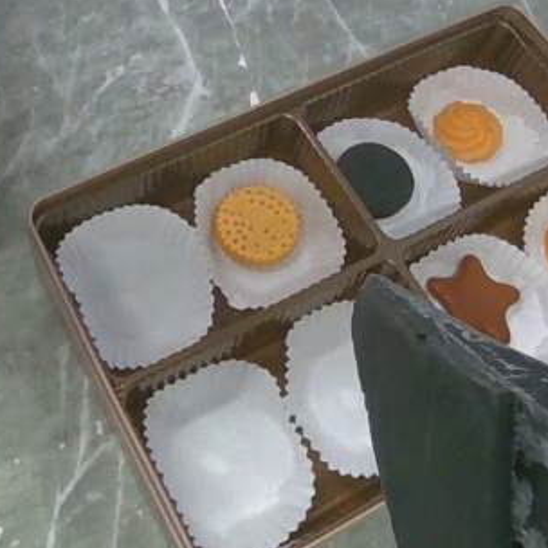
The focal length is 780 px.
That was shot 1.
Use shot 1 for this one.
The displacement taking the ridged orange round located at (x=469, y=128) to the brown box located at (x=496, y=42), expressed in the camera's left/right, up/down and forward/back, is 19 mm right, 53 mm up and 4 mm forward.
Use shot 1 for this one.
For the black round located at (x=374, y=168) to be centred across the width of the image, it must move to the left.
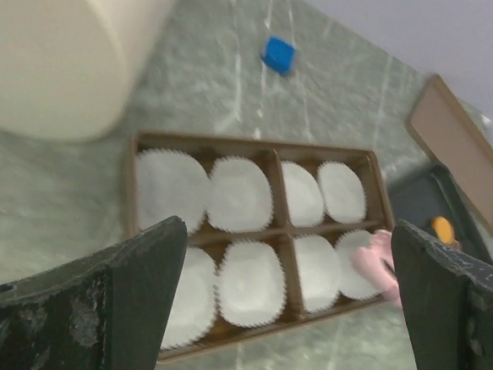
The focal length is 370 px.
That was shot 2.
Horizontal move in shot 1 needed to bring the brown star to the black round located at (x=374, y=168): left.
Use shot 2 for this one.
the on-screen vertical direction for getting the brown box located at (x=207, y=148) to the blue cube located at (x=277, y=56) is up
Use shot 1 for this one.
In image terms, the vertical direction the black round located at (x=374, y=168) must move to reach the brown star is down.
